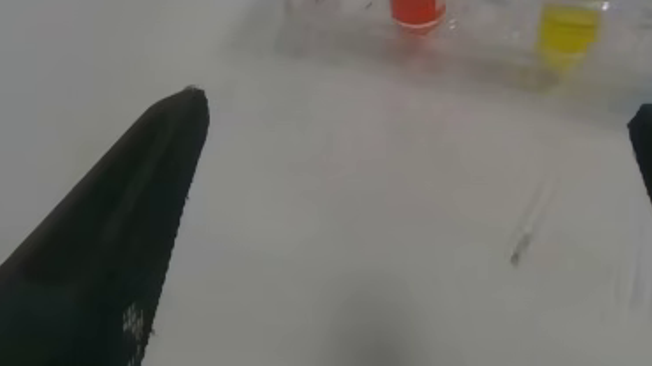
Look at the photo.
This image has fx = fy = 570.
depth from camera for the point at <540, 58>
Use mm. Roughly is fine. approx. 269 mm
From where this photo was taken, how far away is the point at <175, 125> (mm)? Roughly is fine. approx. 107 mm
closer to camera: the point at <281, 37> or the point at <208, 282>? the point at <208, 282>
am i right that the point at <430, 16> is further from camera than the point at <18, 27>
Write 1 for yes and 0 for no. 0
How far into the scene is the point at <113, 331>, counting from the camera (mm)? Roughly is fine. approx. 84 mm
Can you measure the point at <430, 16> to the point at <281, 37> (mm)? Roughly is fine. approx. 91 mm
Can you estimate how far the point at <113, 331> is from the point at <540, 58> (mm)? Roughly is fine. approx. 242 mm
